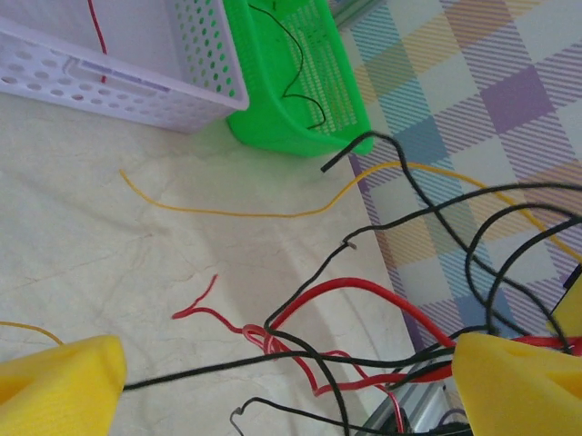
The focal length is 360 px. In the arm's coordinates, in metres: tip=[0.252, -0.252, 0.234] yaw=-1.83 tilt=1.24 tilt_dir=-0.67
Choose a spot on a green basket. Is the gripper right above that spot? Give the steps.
Green basket: pixel (277, 123)
Going straight down, the gripper lands at: (8, 413)
Offset right in the image ≈ 0.122 m
Offset up in the image ≈ 0.284 m
Image right, in the arm's axes = (cos(yaw), sin(yaw)) = (cos(-1.83), sin(-1.83)) = (-0.256, -0.967)
Image up, in the arm's axes = (-sin(yaw), cos(yaw)) = (0.967, -0.256)
Move = offset right × image right + offset up × image up = 0.122 × (-0.256, -0.967) + 0.284 × (0.967, -0.256) = (0.243, -0.191) m
New position = tip + move = (0.252, -0.252) + (0.243, -0.191) = (0.495, -0.443) m
Distance to move = √(0.243² + (-0.191)²) = 0.309 m
Lined up (within 0.02 m)? 0.309 ≥ 0.02, so no
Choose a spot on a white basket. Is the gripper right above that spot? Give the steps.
White basket: pixel (170, 68)
Going straight down, the gripper lands at: (8, 413)
Offset right in the image ≈ 0.023 m
Offset up in the image ≈ 0.347 m
Image right, in the arm's axes = (cos(yaw), sin(yaw)) = (cos(-1.83), sin(-1.83)) = (-0.256, -0.967)
Image up, in the arm's axes = (-sin(yaw), cos(yaw)) = (0.967, -0.256)
Move = offset right × image right + offset up × image up = 0.023 × (-0.256, -0.967) + 0.347 × (0.967, -0.256) = (0.330, -0.111) m
New position = tip + move = (0.252, -0.252) + (0.330, -0.111) = (0.582, -0.363) m
Distance to move = √(0.330² + (-0.111)²) = 0.348 m
Lined up (within 0.02 m)? 0.348 ≥ 0.02, so no
